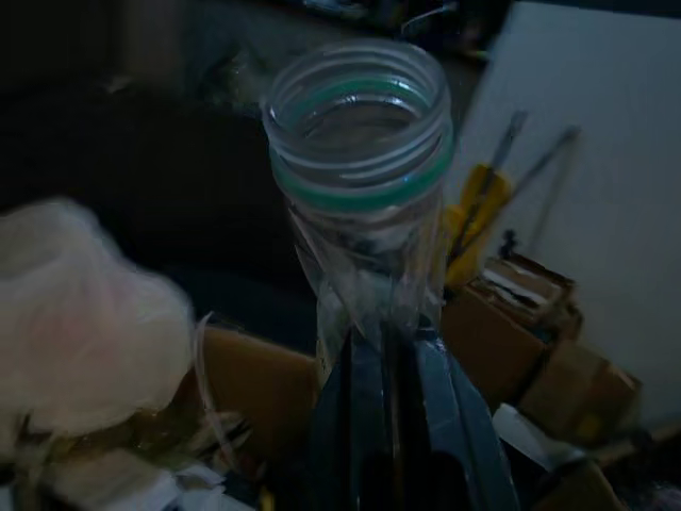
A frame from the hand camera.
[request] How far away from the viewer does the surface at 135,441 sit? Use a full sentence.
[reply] The surface at 135,441 has a depth from the camera of 331 mm.
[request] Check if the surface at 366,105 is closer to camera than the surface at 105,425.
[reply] Yep
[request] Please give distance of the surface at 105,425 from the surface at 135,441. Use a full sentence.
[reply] A string stretched from the surface at 105,425 to the surface at 135,441 would measure 40 mm.
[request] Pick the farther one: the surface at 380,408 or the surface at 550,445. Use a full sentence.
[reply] When the surface at 380,408 and the surface at 550,445 are compared by camera distance, the farther is the surface at 550,445.
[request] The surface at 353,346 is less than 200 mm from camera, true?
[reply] Yep
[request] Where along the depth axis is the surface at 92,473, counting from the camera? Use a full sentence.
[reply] Measured from the camera, the surface at 92,473 is 286 mm away.
